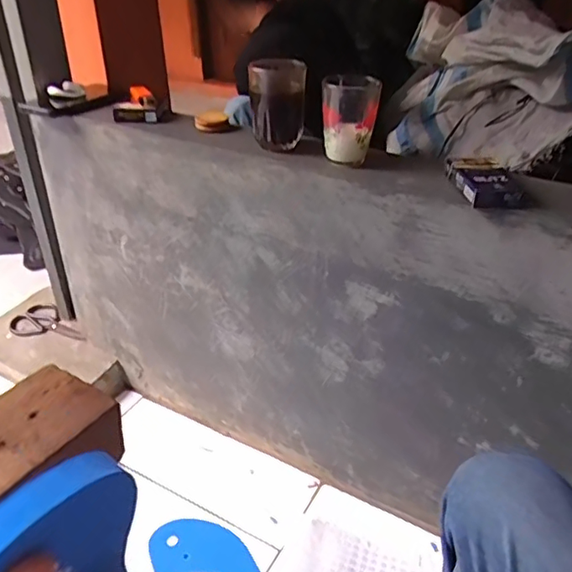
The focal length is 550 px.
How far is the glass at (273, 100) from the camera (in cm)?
69.8
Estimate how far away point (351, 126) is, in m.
0.637
